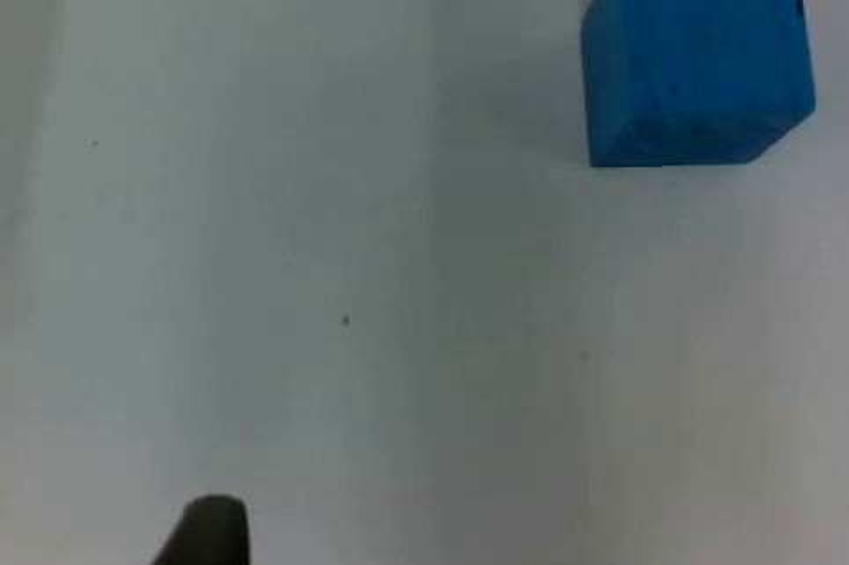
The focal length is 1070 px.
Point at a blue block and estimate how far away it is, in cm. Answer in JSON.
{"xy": [698, 53], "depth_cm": 29.2}
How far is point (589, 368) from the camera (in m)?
0.325
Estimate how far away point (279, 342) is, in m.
0.333
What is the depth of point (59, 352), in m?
0.337
